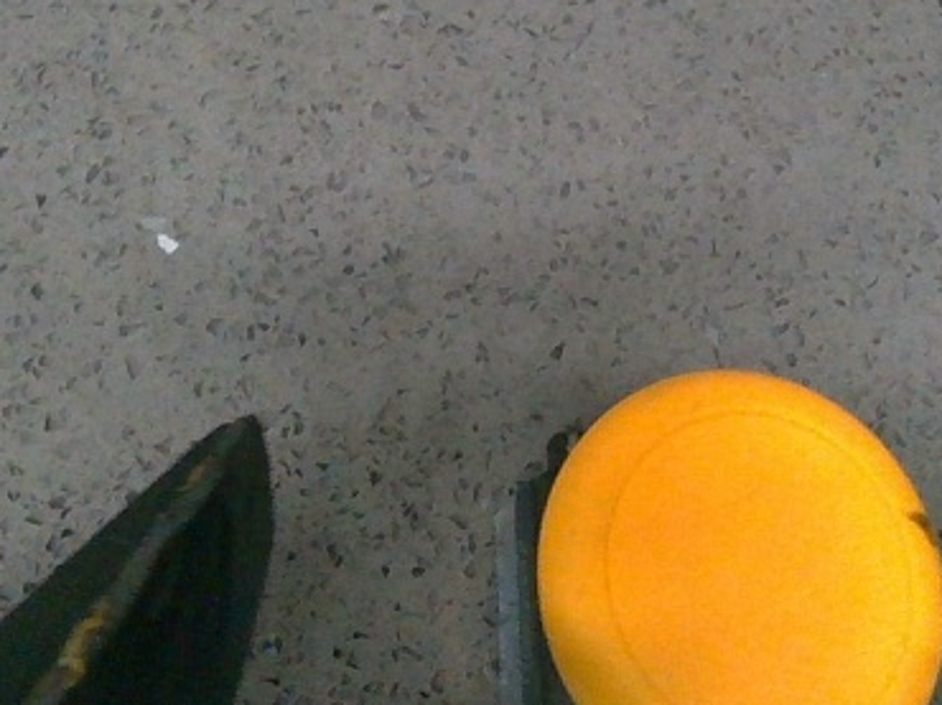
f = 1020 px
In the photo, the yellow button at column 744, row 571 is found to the right of the gripper.
